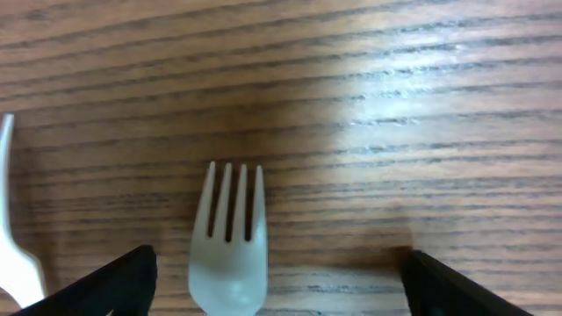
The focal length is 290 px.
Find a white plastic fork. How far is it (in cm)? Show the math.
Position in the image: (226, 276)
Edges: (191, 239), (266, 239)
Size in pixels = 266 - 191 = 75 px
Real size ≈ 2.5 cm
Depth = focal length · real size / size in pixels = 290 · 2.5 / 75 = 9.7 cm
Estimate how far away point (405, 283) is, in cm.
9.6
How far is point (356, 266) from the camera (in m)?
0.10
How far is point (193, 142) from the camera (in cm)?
9.7
